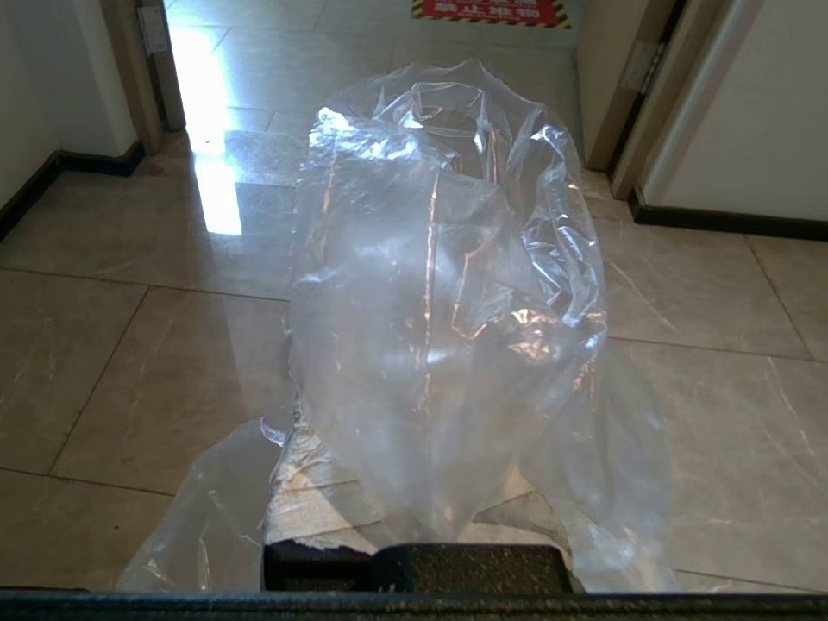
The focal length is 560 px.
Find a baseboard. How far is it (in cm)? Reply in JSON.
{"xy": [120, 166], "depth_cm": 135.2}
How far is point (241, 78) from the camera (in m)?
1.756
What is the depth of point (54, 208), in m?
1.274
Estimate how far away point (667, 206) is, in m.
1.217
